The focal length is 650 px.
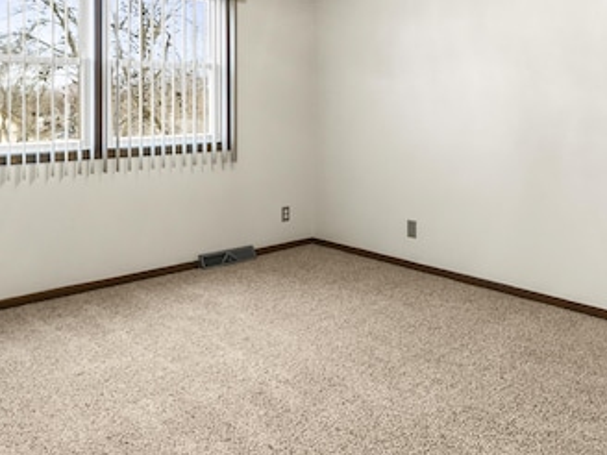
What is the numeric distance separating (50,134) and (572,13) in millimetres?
3205

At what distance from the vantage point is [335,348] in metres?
3.28

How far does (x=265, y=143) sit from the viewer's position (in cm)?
516

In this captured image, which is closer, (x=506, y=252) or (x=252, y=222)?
(x=506, y=252)

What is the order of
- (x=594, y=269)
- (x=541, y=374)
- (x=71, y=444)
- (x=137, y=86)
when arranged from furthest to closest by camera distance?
(x=137, y=86)
(x=594, y=269)
(x=541, y=374)
(x=71, y=444)

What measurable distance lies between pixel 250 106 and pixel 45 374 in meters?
2.69

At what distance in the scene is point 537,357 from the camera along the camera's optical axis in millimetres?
3137

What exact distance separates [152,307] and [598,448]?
101 inches

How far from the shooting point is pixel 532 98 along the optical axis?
3868mm

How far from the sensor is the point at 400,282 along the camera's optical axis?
4456 mm

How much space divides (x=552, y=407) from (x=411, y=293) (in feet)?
5.39

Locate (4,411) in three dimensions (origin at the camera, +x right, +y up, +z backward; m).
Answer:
(-1.17, -0.72, -2.64)

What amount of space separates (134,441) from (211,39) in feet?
10.3

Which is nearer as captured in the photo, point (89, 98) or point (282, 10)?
point (89, 98)

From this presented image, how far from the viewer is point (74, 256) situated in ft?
13.9

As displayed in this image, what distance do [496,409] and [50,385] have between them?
187cm

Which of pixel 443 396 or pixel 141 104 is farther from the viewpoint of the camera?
pixel 141 104

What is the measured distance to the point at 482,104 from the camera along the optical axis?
4.15 meters

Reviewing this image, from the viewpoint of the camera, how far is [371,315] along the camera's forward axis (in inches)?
149

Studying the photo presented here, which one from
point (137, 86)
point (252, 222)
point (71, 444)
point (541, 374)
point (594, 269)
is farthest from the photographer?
point (252, 222)

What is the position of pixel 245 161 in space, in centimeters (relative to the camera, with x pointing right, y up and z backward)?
(-45, 52, -505)

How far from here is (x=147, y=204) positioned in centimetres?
455

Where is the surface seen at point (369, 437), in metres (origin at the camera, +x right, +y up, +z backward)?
(0.24, -0.76, -2.40)
